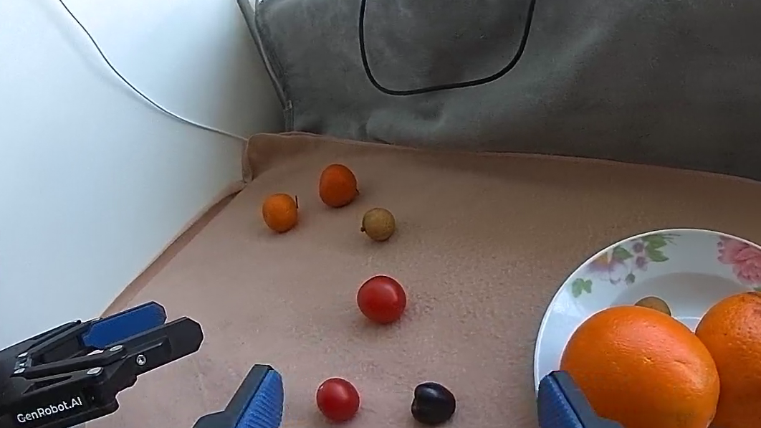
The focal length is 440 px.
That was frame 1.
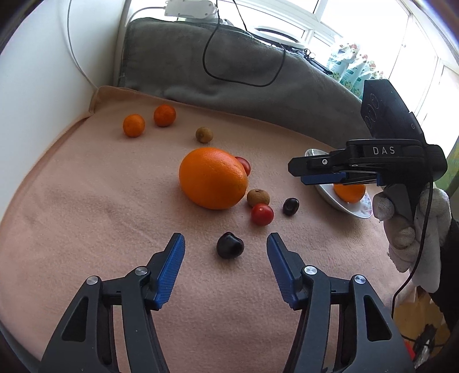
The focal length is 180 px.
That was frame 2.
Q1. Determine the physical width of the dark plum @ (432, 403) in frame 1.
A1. 2.4 centimetres

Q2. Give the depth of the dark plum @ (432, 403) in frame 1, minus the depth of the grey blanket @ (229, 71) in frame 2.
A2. -6.8 centimetres

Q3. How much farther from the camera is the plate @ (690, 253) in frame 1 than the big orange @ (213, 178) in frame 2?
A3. 6.9 centimetres

